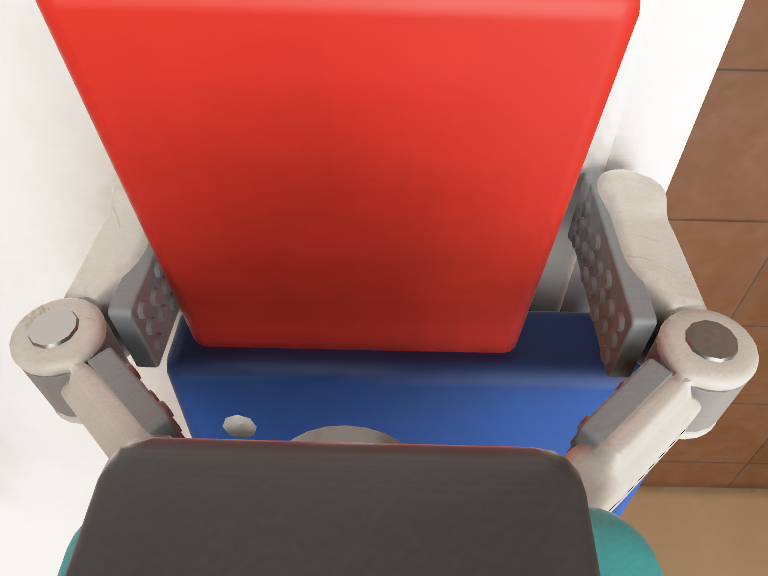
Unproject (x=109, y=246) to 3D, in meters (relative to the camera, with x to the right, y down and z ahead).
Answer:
(-0.044, -0.007, 0.101)

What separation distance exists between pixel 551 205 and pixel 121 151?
5.4 centimetres

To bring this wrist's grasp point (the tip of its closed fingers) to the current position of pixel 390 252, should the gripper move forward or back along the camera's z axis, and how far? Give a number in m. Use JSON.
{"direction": "back", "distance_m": 0.027}

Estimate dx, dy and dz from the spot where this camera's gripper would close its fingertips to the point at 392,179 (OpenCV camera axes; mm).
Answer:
(1, 3, -39)

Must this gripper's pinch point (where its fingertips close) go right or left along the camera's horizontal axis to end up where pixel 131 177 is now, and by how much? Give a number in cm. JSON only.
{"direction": "left", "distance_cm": 3.2}

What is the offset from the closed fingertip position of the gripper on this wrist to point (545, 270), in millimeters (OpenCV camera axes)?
(33, 13, 11)

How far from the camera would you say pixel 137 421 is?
0.265 ft

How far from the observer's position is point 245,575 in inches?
1.40

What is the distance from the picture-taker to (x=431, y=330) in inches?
4.32

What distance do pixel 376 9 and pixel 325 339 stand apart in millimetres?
64

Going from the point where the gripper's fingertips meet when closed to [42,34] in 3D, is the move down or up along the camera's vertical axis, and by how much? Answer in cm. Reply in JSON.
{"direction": "up", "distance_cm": 2.2}

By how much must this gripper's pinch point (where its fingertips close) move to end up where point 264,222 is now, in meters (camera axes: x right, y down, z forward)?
(-0.017, 0.008, -0.032)

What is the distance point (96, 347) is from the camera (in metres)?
0.089

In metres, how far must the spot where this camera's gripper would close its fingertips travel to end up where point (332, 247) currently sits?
0.031

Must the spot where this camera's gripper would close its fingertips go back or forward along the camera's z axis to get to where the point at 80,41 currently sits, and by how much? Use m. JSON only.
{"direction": "back", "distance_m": 0.055}

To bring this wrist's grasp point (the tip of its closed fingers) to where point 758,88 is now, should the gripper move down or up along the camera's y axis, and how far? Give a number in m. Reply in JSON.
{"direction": "up", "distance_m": 0.302}

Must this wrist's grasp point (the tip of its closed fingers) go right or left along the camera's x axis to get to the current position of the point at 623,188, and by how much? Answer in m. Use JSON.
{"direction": "right", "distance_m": 0.040}

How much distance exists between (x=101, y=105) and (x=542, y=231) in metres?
0.057

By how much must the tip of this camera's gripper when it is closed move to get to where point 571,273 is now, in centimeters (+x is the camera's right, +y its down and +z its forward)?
(3.9, 1.4, 1.4)

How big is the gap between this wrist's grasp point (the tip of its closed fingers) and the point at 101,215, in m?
0.055
